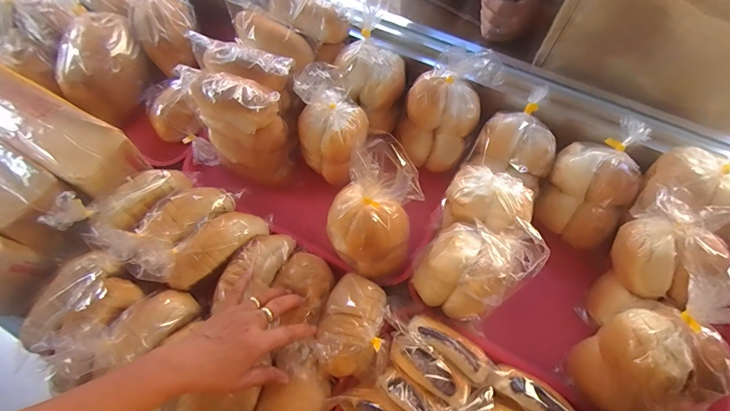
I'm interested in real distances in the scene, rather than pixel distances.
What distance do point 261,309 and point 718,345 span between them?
467 mm

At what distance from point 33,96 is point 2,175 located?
5.02 inches

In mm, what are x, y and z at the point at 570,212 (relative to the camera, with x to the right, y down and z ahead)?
(288, 10, 525)

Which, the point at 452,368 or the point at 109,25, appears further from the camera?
the point at 109,25

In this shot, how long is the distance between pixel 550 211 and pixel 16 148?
0.762 meters

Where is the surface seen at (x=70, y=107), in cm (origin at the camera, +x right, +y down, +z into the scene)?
(-43.3, -14.4, 55.1)

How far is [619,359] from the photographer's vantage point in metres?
0.396

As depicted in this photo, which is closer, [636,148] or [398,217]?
[398,217]

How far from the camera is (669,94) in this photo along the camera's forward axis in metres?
0.524

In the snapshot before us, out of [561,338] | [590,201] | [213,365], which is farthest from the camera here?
[561,338]

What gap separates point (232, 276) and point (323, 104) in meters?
0.252

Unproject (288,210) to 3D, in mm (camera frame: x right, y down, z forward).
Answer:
(-124, 9, 605)

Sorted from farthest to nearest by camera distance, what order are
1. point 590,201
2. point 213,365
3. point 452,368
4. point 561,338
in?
1. point 561,338
2. point 590,201
3. point 452,368
4. point 213,365

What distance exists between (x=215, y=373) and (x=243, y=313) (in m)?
0.066

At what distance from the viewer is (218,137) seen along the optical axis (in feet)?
1.845

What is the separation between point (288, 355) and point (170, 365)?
0.124 m

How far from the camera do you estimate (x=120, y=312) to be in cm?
46.2

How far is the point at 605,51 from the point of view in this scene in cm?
52.7

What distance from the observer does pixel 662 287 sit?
0.424 meters

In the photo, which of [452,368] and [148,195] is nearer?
[452,368]

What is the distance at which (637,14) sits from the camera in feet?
1.543

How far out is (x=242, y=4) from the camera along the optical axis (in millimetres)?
543

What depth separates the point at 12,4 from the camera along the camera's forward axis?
0.612 m
